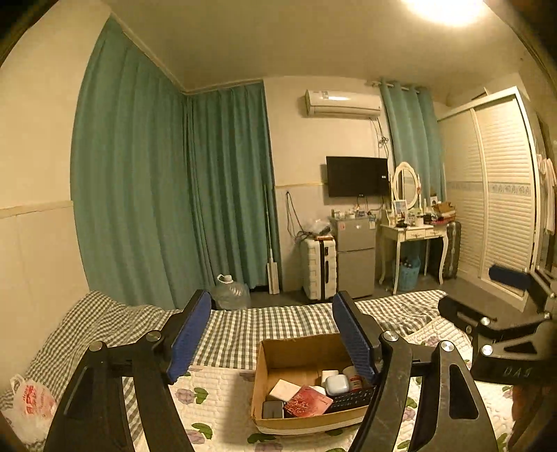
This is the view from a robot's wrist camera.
Q: How much distance lies between point column 157, row 156 and the white square box near column 284, row 389, point to point, in inches?
A: 70.9 in.
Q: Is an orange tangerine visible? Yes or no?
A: No.
Q: Depth reading at the open cardboard box, in inches?
A: 16.3 in.
Q: At which pixel can you see a red booklet, and how far away, in inches?
A: column 308, row 402, 12.0 in
